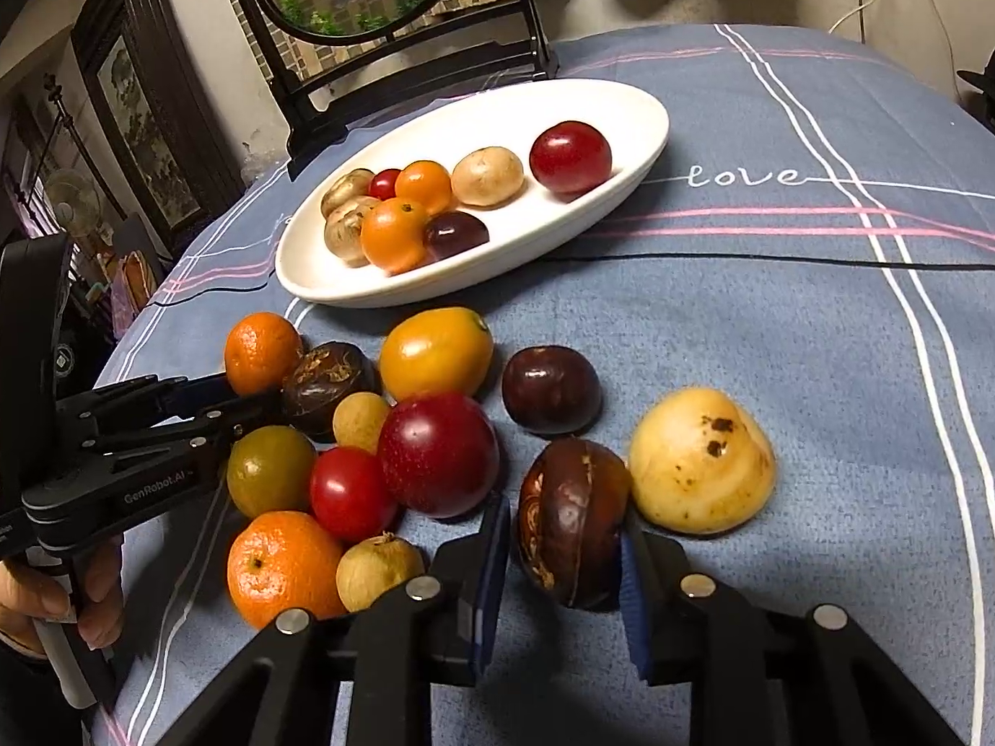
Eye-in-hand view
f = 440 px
Query: Suppose the pale yellow fruit seen at <701, 462> doesn't move. Would the white oval dish seen at <601, 104> have to travel farther from the camera or closer to the camera to reach it?
Result: closer
Query: Is the white oval dish seen at <601, 104> farther from or closer to the camera than the dark brown chestnut-like fruit seen at <573, 495>? State which.
Result: farther
Query: Should the pale yellow fruit seen at <701, 462> go down or up in the frame in order to reach the white oval dish seen at <601, 104>?
Result: up
